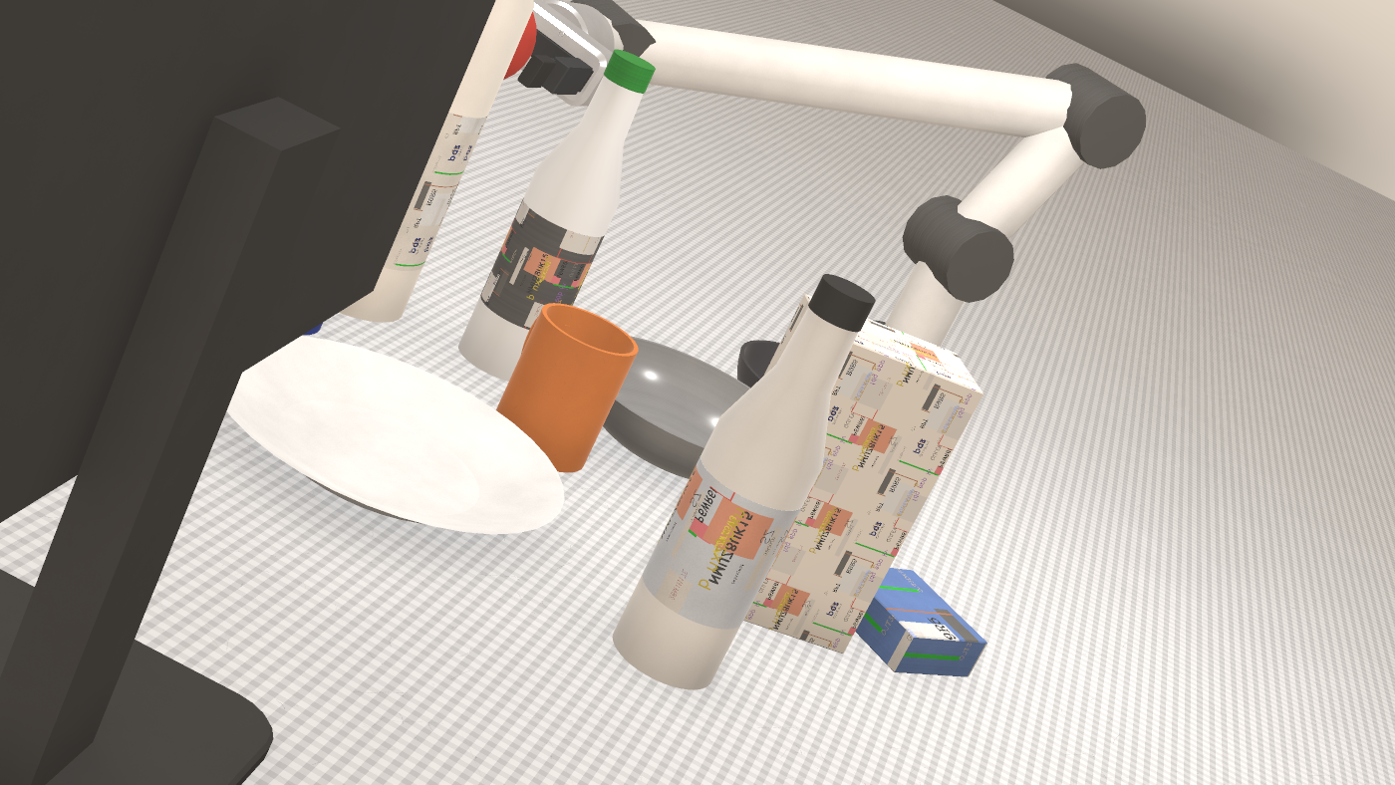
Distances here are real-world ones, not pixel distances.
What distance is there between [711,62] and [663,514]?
21.41 inches

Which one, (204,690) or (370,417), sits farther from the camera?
(370,417)

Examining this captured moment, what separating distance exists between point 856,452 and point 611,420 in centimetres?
21.6

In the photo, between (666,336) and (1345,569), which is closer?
(666,336)

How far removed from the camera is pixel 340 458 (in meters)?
1.13

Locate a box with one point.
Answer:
(918, 629)

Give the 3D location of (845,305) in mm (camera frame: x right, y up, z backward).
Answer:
(75, 44, -1013)

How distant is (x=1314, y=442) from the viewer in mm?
2301

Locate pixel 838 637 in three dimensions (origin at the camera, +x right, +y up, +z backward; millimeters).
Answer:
(84, -146, -1199)

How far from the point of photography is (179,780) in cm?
79.4

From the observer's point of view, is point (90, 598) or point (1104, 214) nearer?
point (90, 598)

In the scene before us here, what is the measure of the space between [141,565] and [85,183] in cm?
19.6

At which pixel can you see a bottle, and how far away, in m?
[740,501], 1.034 m

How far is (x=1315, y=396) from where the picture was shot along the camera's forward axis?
8.346ft

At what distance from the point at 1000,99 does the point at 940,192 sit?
3.190 feet

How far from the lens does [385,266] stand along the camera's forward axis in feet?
4.39

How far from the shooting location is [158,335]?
680 millimetres

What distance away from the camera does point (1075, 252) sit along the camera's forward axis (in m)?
2.71

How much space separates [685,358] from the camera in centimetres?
144.3
